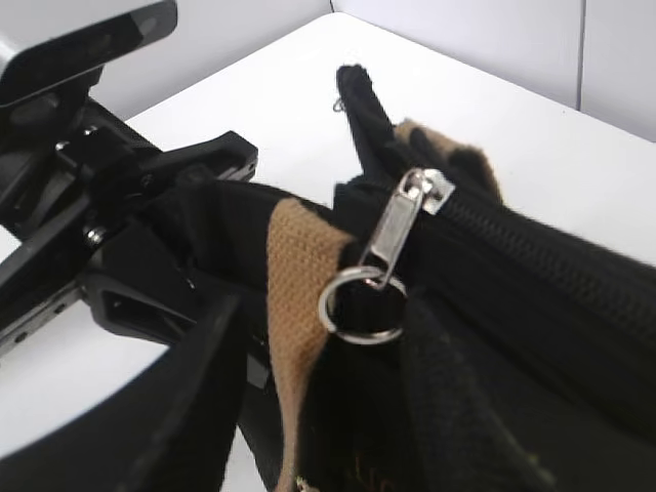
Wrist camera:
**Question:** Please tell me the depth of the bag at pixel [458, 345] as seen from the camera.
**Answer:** 9.1 centimeters

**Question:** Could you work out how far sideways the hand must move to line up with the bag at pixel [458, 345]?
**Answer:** right: 2.4 centimeters

